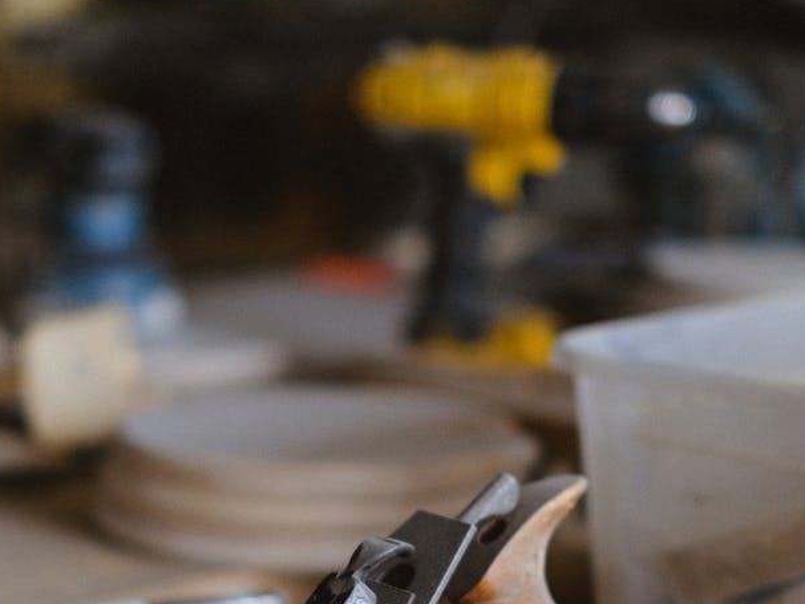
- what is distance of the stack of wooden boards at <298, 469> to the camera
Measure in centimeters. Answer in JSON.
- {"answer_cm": 136.6}
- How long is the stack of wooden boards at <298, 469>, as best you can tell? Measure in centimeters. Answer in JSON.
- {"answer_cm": 22.5}
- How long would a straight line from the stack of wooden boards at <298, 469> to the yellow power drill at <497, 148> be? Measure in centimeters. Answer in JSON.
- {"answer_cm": 35.1}
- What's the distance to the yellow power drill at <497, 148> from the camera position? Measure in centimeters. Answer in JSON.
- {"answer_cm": 163.0}
